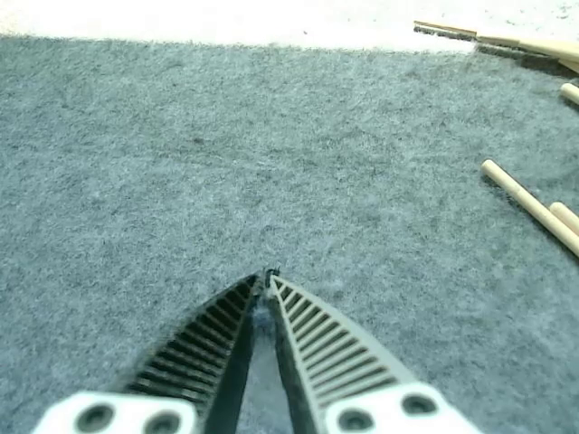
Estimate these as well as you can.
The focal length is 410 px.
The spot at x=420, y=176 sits 19 cm from the camera.
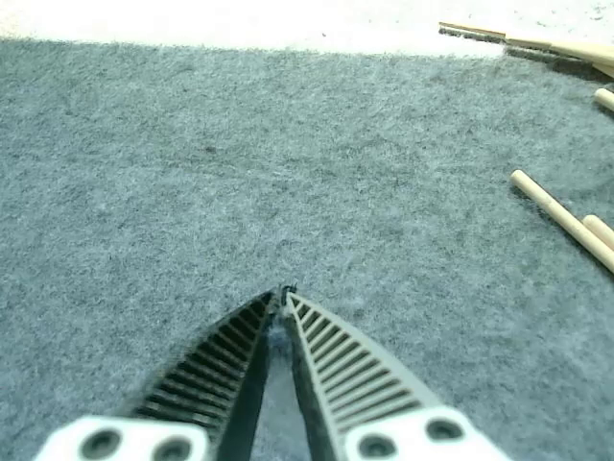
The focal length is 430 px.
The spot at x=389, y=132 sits 21 cm from the camera.
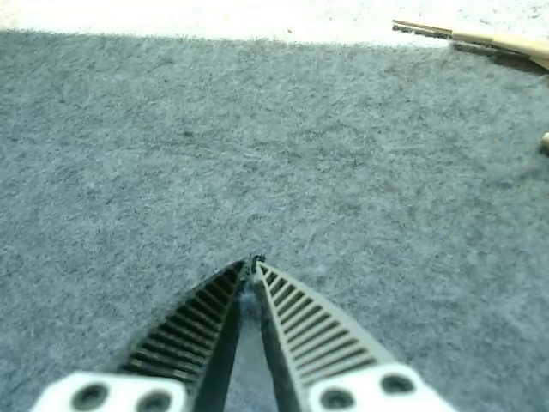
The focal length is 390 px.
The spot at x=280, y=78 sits 23 cm from the camera.
